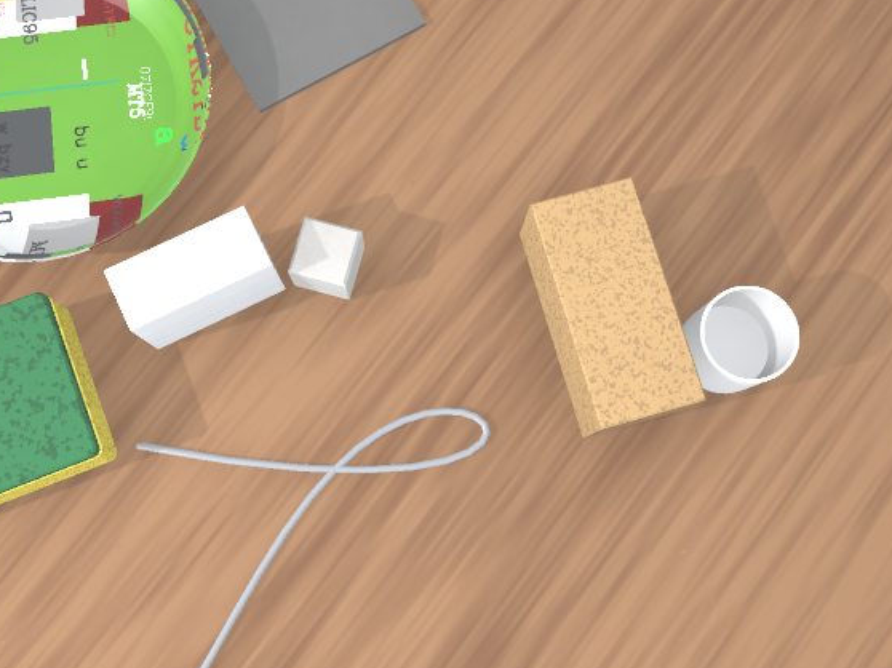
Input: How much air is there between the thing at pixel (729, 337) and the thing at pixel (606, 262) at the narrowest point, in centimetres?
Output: 0.7 centimetres
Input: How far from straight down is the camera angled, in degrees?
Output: 12 deg
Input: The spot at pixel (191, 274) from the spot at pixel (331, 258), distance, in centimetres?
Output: 5.8 centimetres
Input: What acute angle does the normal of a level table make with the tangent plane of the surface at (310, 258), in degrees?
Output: 90 deg
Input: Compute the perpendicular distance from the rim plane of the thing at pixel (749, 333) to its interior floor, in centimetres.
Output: 2.8 centimetres
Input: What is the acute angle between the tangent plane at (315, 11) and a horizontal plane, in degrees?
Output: 0 deg
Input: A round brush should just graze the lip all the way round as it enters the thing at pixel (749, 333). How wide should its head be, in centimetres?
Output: 3.7 centimetres
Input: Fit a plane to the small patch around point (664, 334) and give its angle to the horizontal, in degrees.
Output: 0 deg
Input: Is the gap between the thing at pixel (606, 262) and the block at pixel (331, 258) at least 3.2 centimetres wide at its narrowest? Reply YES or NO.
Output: YES
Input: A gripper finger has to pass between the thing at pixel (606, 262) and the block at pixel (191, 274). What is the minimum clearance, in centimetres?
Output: 10.8 centimetres
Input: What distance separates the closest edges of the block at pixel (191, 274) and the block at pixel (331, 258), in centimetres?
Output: 0.4 centimetres
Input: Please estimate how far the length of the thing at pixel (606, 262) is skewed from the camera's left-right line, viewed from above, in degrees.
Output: 74 deg
